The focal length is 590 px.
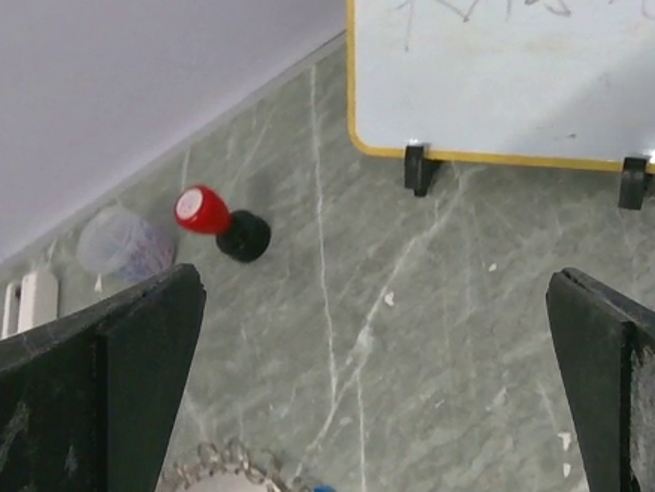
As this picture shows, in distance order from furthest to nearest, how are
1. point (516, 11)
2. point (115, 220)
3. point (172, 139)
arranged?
1. point (172, 139)
2. point (115, 220)
3. point (516, 11)

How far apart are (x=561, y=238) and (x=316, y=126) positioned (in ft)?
0.796

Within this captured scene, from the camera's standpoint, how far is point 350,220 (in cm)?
46.1

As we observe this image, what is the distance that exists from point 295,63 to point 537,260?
1.084 feet

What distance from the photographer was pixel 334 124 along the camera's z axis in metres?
0.508

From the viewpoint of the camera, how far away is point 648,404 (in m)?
0.088

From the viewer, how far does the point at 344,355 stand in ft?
1.377

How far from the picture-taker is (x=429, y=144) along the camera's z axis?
0.410 metres

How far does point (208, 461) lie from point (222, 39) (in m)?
0.361

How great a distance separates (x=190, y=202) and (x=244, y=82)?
197mm

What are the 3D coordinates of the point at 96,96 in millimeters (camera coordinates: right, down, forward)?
(-213, -139, 563)

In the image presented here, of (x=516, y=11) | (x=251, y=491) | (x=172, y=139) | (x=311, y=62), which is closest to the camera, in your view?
(x=516, y=11)

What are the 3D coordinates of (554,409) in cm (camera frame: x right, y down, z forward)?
(13.2, 9.5, 33.5)

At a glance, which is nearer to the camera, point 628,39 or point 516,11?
point 628,39

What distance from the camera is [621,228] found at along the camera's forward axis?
1.149ft

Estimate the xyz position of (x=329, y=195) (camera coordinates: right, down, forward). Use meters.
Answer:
(0.003, -0.042, 0.481)

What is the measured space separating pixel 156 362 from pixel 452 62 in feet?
1.053

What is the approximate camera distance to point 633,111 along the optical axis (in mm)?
327

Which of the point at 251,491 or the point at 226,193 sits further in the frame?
the point at 226,193

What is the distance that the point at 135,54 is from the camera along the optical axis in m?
0.538

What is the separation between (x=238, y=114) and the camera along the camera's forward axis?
1.892 ft

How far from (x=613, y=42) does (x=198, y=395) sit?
15.20 inches
